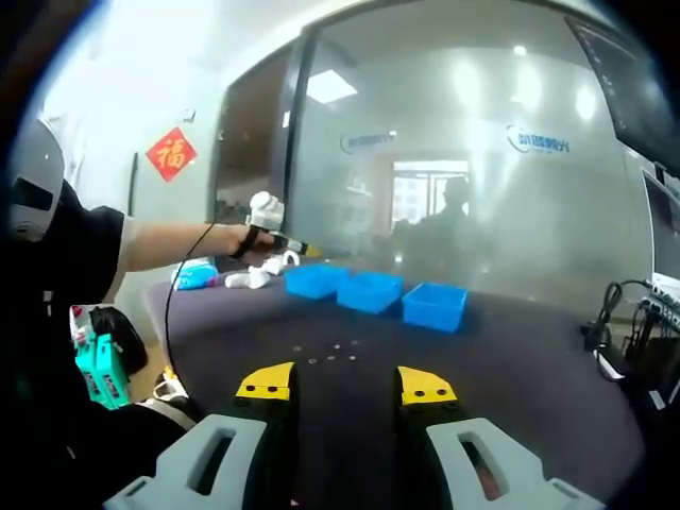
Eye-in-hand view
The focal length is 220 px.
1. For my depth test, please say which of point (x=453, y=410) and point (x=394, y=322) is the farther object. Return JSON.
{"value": "point (x=394, y=322)"}
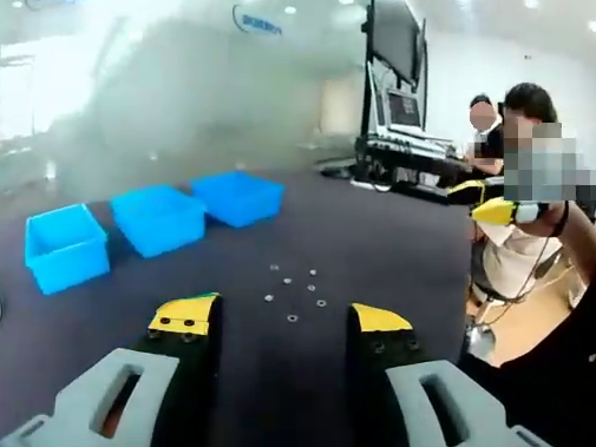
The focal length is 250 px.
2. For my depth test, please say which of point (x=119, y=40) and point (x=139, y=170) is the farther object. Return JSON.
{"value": "point (x=139, y=170)"}
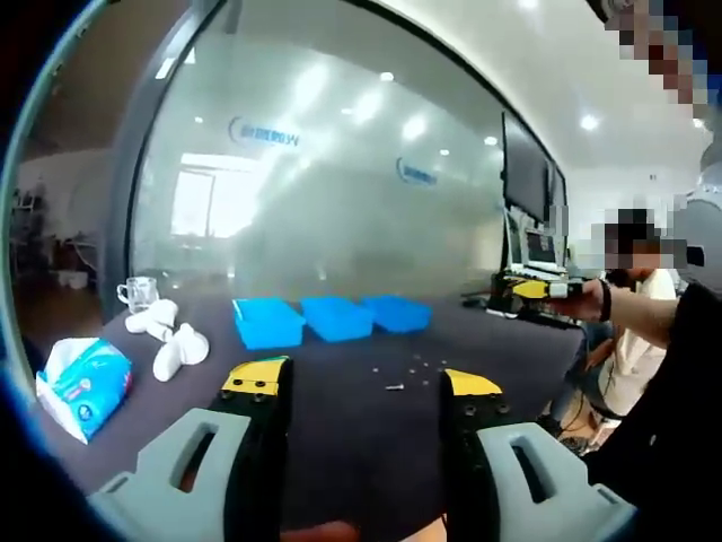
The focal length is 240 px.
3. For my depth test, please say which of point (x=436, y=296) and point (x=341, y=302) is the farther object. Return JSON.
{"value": "point (x=436, y=296)"}
